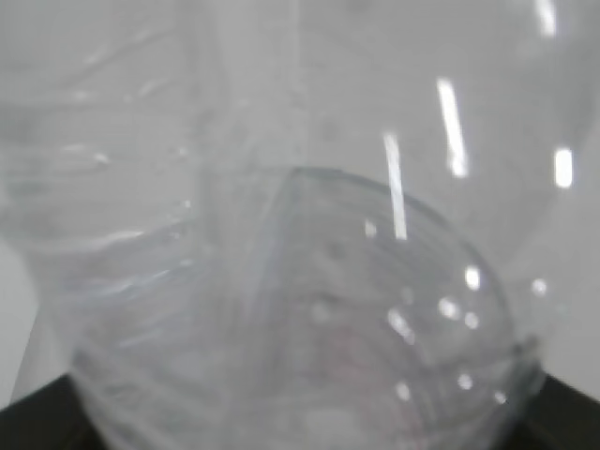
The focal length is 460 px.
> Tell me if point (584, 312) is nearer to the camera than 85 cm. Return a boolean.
True
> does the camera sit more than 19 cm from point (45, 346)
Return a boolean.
True
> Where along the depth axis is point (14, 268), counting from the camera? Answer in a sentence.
From where the picture was taken, point (14, 268) is about 38.9 cm away.
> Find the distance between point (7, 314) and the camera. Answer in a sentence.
In this image, the depth of point (7, 314) is roughly 38.2 cm.
